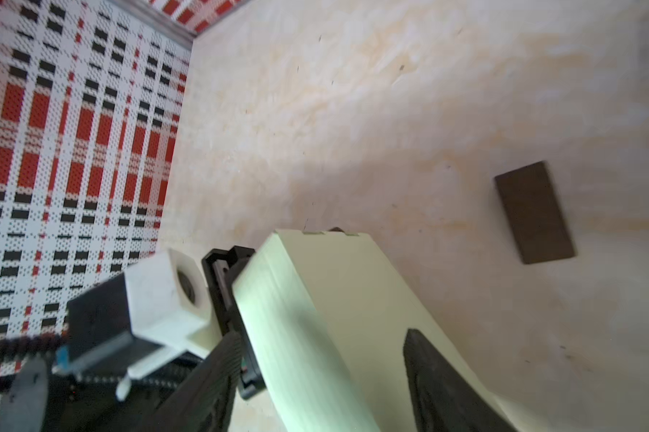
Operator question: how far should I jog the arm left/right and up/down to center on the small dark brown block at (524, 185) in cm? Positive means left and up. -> [-14.2, 2.6]
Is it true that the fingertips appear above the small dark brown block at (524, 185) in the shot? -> no
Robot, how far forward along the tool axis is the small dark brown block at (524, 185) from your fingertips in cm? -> 9.3
